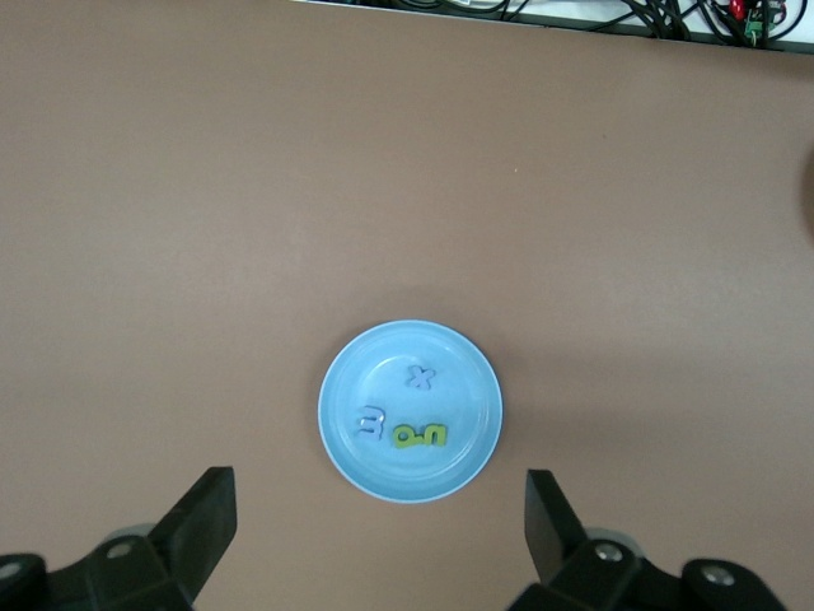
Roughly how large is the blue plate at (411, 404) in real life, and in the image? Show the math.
Actual size ~ 20.0 cm
Opposite edges: (318, 411), (501, 411)
Apparent size = 501 - 318 = 183 px
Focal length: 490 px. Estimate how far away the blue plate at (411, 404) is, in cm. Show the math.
Distance = focal length * actual size / apparent size = 490 * 20.0 / 183 = 53.6 cm
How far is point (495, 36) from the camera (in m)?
0.562
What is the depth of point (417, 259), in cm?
56.0
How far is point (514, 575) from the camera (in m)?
0.566
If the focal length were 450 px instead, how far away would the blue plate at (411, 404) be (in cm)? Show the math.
Distance = focal length * actual size / apparent size = 450 * 20.0 / 183 = 49.2 cm
